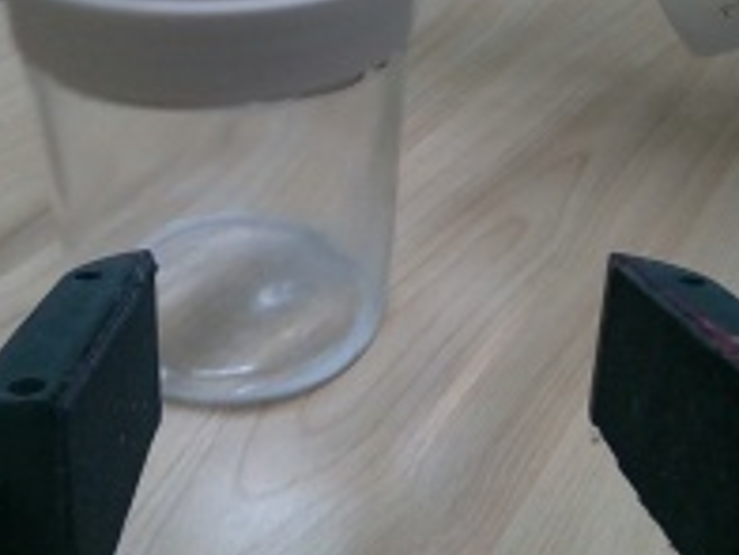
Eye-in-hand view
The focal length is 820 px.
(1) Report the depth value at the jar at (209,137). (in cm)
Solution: approx. 14.2 centimeters
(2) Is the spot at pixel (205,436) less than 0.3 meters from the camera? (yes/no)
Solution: yes
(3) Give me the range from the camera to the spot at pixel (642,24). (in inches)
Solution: approx. 14.8 inches
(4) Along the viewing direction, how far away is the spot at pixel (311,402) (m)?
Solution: approx. 0.187 meters
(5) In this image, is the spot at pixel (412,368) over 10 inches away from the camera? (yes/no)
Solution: no
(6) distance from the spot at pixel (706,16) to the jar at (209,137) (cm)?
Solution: approx. 19.5 centimeters
